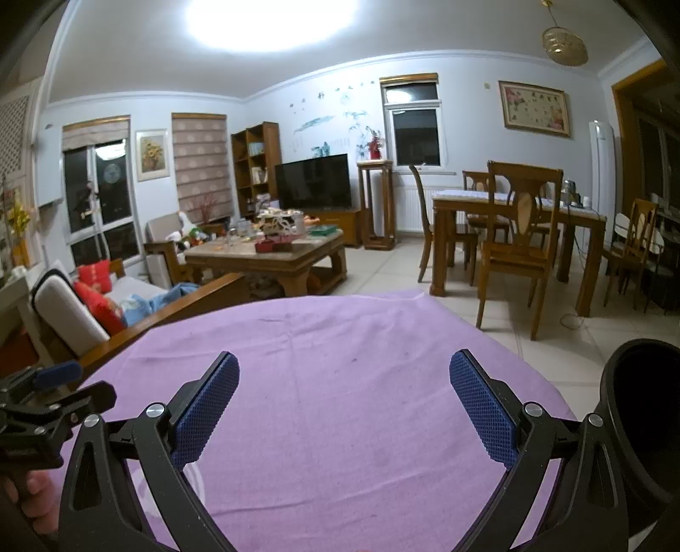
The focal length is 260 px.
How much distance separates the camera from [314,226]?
2.240m

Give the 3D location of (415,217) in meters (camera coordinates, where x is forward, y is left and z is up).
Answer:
(3.387, -0.986, 0.923)

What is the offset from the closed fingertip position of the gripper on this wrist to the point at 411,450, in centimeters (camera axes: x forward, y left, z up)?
(3.1, -5.0, -8.5)

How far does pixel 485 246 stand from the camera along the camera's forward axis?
1.361 m

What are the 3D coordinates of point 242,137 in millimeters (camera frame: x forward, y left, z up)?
(3643, 1661, 2450)

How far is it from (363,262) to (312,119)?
2429 millimetres

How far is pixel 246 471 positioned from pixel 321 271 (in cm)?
219.5

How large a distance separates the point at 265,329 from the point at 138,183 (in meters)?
3.542

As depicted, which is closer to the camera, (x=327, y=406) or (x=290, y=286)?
(x=327, y=406)

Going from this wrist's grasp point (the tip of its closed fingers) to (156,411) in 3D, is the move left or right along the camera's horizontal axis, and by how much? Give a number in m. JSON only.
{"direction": "left", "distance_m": 0.060}

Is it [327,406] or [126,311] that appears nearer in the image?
[327,406]

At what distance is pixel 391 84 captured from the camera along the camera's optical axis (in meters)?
2.827

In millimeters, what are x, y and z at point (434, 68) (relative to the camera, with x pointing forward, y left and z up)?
(2450, -1232, 2893)

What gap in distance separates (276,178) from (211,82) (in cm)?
197.9

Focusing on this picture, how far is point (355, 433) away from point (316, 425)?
0.111 ft

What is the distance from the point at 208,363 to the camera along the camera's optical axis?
280 millimetres

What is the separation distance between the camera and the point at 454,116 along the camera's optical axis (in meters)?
2.679

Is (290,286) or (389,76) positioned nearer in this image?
(290,286)

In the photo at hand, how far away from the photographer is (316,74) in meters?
3.031

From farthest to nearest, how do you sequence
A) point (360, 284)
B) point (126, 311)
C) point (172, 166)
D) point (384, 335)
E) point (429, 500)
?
point (172, 166), point (360, 284), point (126, 311), point (384, 335), point (429, 500)

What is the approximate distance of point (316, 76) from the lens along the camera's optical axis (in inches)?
120.89

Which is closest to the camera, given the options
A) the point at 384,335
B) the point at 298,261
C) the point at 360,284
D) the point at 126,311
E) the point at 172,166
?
the point at 384,335

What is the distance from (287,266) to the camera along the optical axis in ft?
5.445

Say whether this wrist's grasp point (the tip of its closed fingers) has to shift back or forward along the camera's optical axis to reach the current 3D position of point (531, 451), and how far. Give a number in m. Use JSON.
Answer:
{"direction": "back", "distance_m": 0.083}

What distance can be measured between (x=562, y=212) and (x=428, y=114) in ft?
8.019

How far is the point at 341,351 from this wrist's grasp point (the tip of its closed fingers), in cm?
16.2

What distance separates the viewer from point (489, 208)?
1.226m
